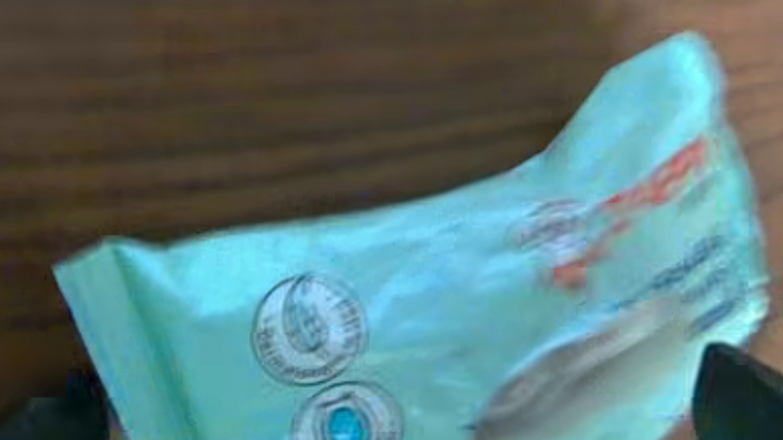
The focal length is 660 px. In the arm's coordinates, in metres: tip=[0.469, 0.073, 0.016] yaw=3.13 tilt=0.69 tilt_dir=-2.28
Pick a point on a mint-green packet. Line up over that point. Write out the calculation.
Mint-green packet: pixel (433, 361)
Going straight down, the gripper lands at: (384, 417)
Gap right in the image ≈ 0.005 m
Gap up in the image ≈ 0.009 m
Image right, in the arm's axes = (cos(yaw), sin(yaw)) = (cos(3.13), sin(3.13)) = (-1.000, 0.012)
Image up, in the arm's axes = (-sin(yaw), cos(yaw)) = (-0.012, -1.000)
Move = gap right × image right + gap up × image up = 0.005 × (-1.000, 0.012) + 0.009 × (-0.012, -1.000) = (-0.005, -0.009) m
Goal = tip + move = (0.469, 0.073) + (-0.005, -0.009) = (0.464, 0.064) m
Distance to move = √((-0.005)² + (-0.009)²) = 0.010 m
Lined up already (within 0.02 m)? 0.010 < 0.02, so yes
